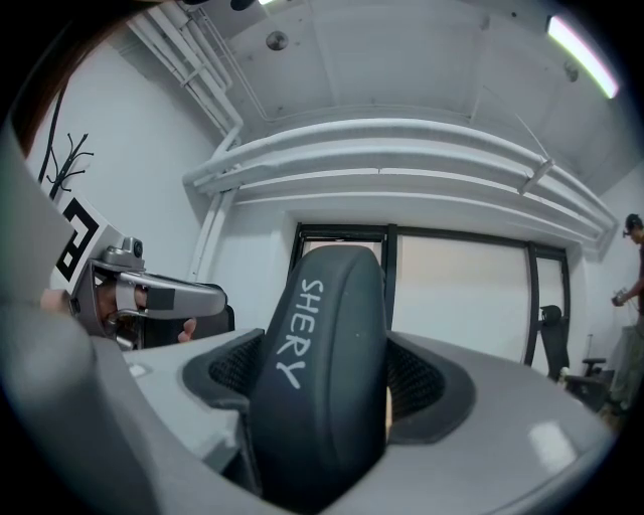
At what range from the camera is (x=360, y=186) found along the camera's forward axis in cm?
121.8

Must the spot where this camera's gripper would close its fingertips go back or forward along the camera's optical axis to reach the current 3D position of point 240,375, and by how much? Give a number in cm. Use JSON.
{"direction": "back", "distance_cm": 4.5}

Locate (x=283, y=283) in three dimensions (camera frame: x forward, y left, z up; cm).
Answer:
(138.6, 37.3, -25.4)

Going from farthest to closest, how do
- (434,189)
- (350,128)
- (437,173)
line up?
(434,189) → (437,173) → (350,128)

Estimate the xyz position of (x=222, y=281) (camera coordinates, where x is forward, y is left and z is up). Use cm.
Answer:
(134.3, 99.5, -25.0)

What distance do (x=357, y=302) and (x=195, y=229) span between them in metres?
2.023

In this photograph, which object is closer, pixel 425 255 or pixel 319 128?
pixel 319 128

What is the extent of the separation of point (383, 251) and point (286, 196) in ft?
3.470

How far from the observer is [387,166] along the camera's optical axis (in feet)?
2.988

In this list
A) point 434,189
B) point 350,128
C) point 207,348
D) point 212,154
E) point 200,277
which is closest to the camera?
point 207,348

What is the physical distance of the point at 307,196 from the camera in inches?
52.41

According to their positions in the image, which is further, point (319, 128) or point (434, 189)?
point (434, 189)

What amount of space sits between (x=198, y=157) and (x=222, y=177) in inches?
24.14

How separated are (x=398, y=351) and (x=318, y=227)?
58.71 inches

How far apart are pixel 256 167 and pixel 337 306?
1411 millimetres

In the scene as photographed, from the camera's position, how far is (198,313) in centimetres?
11.6

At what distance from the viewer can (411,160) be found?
82.1 centimetres

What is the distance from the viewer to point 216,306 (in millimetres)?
132

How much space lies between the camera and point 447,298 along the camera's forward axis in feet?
3.538

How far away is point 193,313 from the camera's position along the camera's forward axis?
0.112 metres

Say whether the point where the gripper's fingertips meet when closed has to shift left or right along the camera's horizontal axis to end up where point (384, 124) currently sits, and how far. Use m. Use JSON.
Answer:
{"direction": "right", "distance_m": 0.348}

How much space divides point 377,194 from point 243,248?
1312 millimetres

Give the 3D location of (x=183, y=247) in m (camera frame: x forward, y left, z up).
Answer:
(1.294, 1.494, 0.086)

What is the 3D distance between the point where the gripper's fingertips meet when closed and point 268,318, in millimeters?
1282

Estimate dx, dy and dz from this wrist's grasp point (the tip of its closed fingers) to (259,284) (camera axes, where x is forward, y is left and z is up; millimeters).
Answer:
(1112, 534, -185)

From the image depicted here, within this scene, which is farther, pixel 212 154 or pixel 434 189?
pixel 212 154

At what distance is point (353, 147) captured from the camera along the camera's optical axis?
899 millimetres
